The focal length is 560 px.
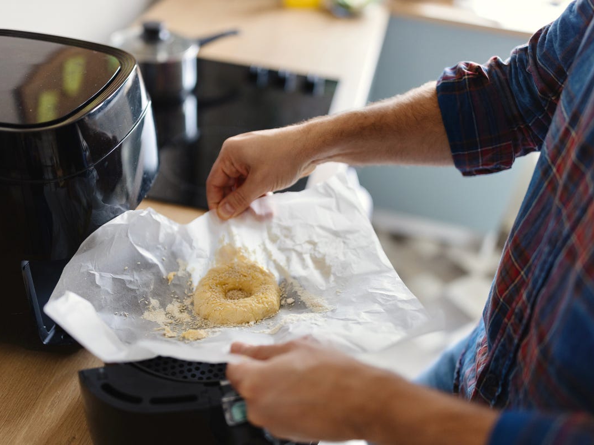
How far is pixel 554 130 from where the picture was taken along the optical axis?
2.31 ft

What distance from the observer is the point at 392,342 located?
648mm

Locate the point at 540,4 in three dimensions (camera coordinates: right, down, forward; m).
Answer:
(0.92, -0.83, 2.12)

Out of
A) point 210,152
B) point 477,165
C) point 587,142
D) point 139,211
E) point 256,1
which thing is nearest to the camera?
point 587,142

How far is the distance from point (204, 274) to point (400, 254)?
1708mm

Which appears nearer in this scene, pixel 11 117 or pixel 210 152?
pixel 11 117

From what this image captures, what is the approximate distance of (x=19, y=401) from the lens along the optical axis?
0.70 meters

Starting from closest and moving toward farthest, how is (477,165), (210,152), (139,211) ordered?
(139,211)
(477,165)
(210,152)

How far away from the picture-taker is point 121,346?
61 cm

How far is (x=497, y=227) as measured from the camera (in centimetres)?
241

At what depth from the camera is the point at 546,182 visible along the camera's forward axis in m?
0.69

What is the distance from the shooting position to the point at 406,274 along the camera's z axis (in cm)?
232

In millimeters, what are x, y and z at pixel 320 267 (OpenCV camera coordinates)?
(36, 69, 849)

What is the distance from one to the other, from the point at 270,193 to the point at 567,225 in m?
0.46

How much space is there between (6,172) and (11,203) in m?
0.04

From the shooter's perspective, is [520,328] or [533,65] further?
[533,65]

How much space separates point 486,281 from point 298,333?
1.82 metres

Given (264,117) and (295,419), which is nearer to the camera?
(295,419)

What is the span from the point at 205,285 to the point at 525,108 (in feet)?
1.86

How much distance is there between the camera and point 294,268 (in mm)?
859

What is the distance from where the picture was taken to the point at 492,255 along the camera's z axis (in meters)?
2.49

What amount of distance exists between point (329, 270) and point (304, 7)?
4.25ft

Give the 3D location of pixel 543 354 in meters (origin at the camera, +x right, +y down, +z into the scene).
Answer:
(0.26, 0.14, 0.60)
